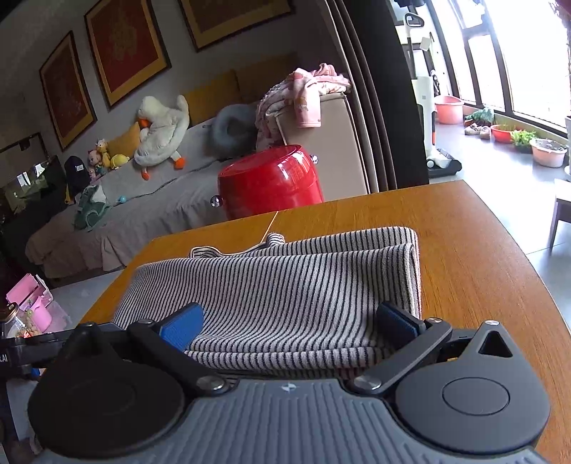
Input: What's the camera's distance to the grey sofa @ (161, 211)? Round it.
Output: around 1.1 meters
Input: Please determine how far apart the point at (476, 86) and the red round stool @ (271, 186) are. Round it.
Output: around 3.4 meters
Input: The red round stool @ (271, 186) vs the point at (272, 226): is the first one nearer the camera?
Output: no
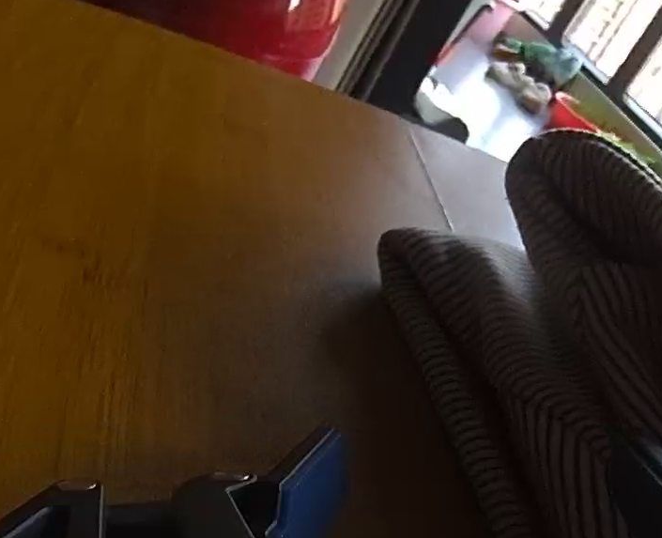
Input: What's the camera's distance to the garment @ (570, 330)? Round it.
Output: around 0.2 meters
Input: Please determine how far apart the point at (127, 400) and the point at (219, 521) are. Round it.
Output: around 0.1 meters
Input: The point at (127, 400) vs the point at (395, 64): is the first one nearer the camera?
Output: yes
